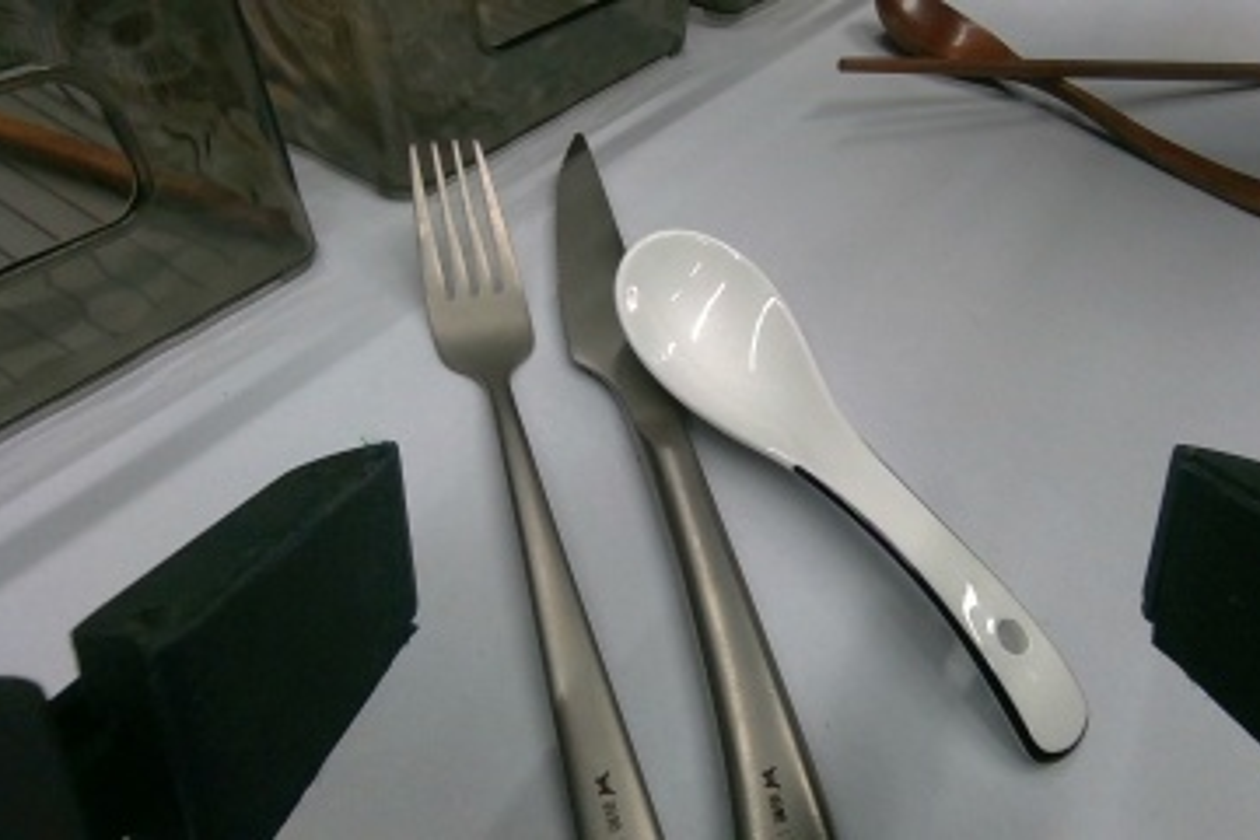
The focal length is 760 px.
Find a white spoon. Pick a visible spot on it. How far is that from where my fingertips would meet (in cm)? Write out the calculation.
Where the fingertips would meet: pixel (775, 470), depth: about 11.4 cm
White spoon: pixel (701, 309), depth: about 17.6 cm
Forward = object depth - fingertip depth = 17.6 - 11.4 = 6.2 cm
Right of the fingertips: about -1.2 cm
Down from the fingertips: about -3.3 cm
Straight-line distance = sqrt(forward^2 + right^2 + down^2) = sqrt(6.2^2 + (-1.2)^2 + (-3.3)^2) = 7.1 cm
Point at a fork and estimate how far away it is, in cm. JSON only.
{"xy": [477, 292], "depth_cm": 19.2}
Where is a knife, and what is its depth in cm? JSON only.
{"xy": [764, 736], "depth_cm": 12.5}
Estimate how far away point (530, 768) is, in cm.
12.3
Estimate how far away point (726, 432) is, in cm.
16.1
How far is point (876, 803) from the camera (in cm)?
12.6
